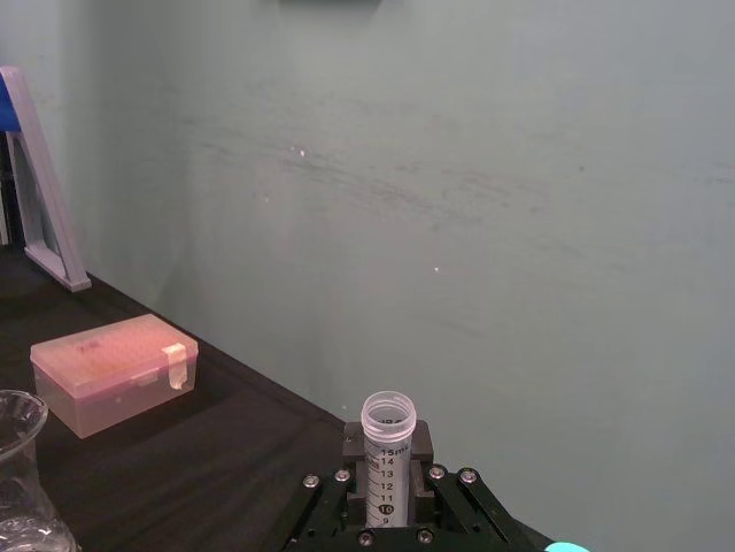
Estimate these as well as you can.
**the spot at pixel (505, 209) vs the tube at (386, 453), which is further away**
spot at pixel (505, 209)

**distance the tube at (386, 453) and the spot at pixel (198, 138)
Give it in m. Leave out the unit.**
0.976

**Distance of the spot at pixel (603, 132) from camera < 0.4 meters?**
no

